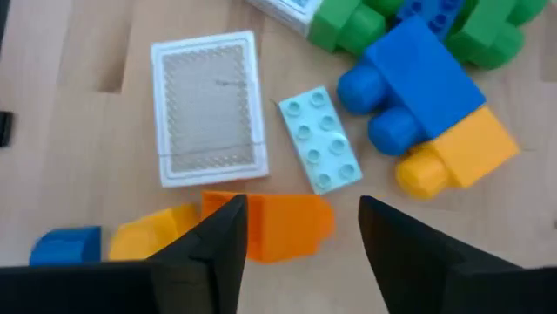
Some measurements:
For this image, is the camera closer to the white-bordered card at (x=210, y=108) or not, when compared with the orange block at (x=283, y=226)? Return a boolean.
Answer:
False
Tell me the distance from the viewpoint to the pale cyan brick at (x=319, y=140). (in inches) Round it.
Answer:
Approximately 7 in.
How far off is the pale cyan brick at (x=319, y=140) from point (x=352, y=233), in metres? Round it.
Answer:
About 0.06 m, straight-line.
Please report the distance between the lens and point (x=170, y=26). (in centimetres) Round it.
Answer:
Estimated at 19 cm.
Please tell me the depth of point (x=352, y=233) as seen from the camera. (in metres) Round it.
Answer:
Looks like 0.17 m.
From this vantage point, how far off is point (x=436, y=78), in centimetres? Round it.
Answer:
I'd say 15 cm.
